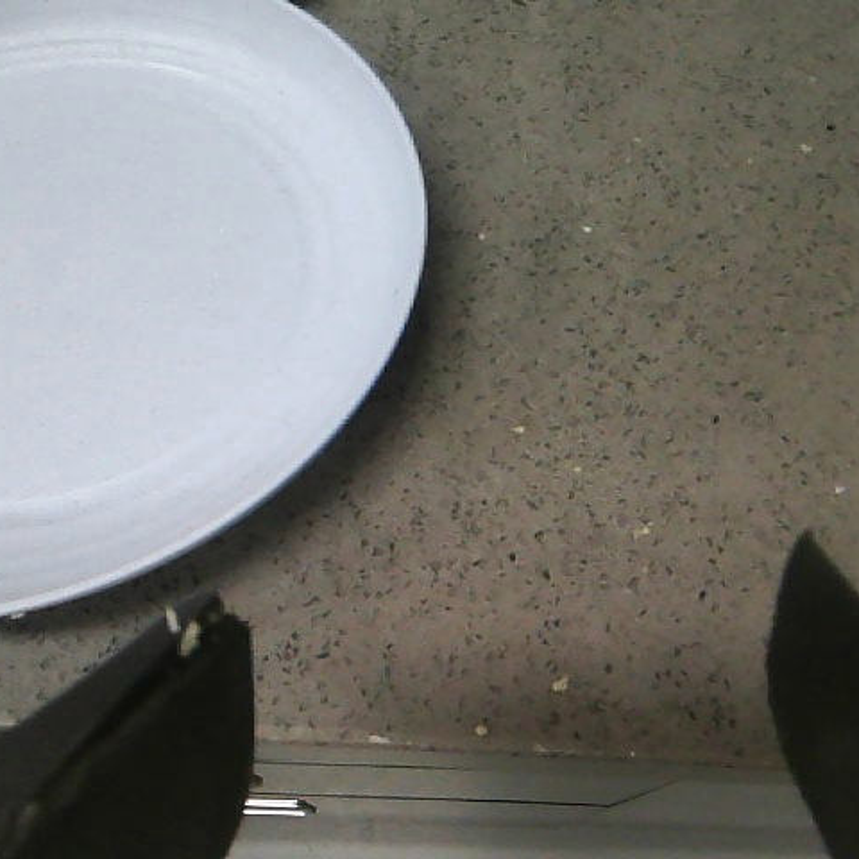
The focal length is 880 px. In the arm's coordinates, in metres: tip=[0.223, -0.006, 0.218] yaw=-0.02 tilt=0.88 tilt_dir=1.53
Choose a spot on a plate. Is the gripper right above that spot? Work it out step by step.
Plate: at (172, 188)
Where the gripper would land: (498, 770)
Offset right in the image ≈ -0.105 m
Offset up in the image ≈ 0.177 m
Image right, in the arm's axes = (cos(yaw), sin(yaw)) = (cos(-0.02), sin(-0.02)) = (1.000, -0.020)
Image up, in the arm's axes = (-sin(yaw), cos(yaw)) = (0.020, 1.000)
Move = offset right × image right + offset up × image up = -0.105 × (1.000, -0.020) + 0.177 × (0.020, 1.000) = (-0.101, 0.179) m
Goal = tip + move = (0.223, -0.006) + (-0.101, 0.179) = (0.122, 0.173) m
Distance to move = √((-0.101)² + 0.179²) = 0.206 m
Lined up (within 0.02 m)? 0.206 ≥ 0.02, so no
